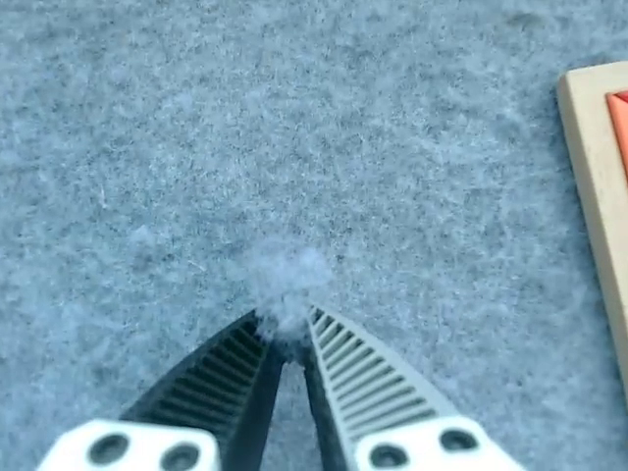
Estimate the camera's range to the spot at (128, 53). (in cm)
Roughly 15.5 cm
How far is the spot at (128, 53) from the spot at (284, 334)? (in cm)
Roughly 11.2 cm
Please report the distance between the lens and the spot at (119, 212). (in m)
Roughly 0.146 m
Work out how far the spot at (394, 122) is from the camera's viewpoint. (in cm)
Roughly 14.2 cm
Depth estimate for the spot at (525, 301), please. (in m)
Roughly 0.131 m
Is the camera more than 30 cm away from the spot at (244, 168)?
No
